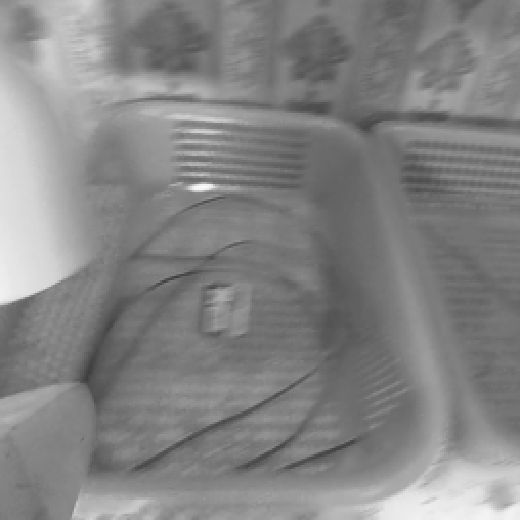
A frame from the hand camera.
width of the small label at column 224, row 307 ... 39 mm
